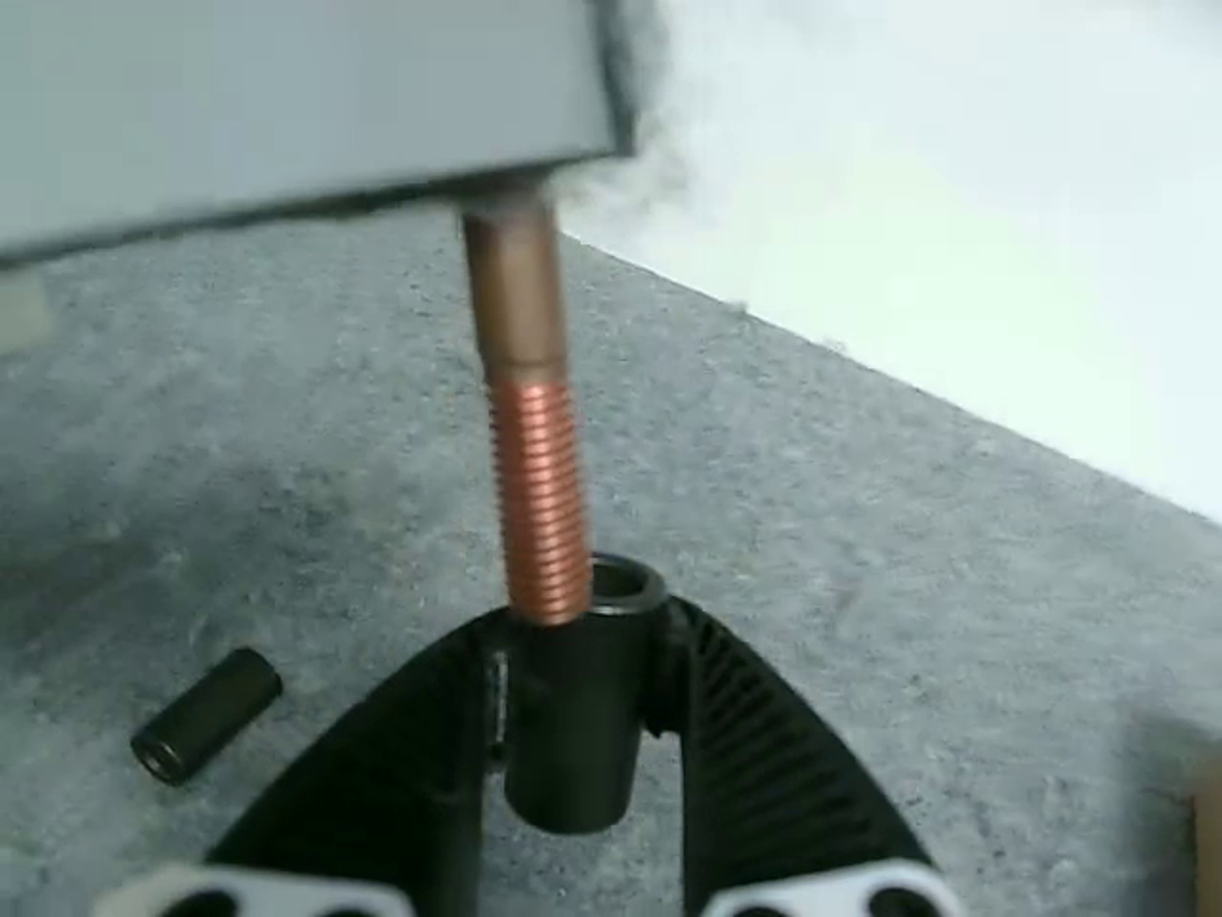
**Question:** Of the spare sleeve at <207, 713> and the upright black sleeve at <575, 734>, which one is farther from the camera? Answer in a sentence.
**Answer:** Between the upright black sleeve at <575, 734> and the spare sleeve at <207, 713>, the more distant from the lens is the spare sleeve.

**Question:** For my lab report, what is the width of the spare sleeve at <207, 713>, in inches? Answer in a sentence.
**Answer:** The width of the spare sleeve at <207, 713> is 0.7 in.

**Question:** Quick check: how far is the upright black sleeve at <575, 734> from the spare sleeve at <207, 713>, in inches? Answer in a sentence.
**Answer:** Between the upright black sleeve at <575, 734> and the spare sleeve at <207, 713>, the distance is 5.7 in.

